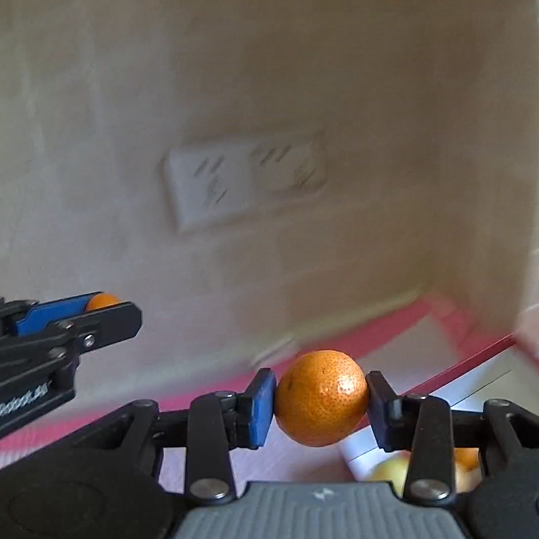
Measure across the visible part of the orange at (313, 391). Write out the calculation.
Real span ≈ 3.0 cm
Opposite edges: (289, 369), (354, 428)
Span in pixels = √((354 - 289)² + (428 - 369)²) = 88 px
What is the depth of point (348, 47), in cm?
34.8
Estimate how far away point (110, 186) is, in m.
0.341
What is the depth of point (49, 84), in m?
0.266
